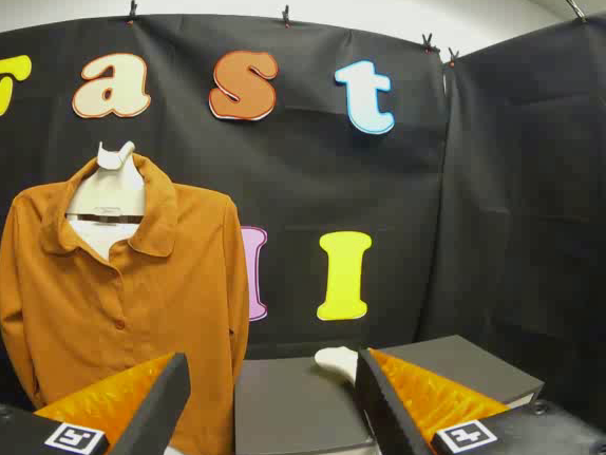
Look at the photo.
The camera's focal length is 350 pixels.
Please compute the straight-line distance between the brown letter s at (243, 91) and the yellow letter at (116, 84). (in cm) That's roughly 38.5 centimetres.
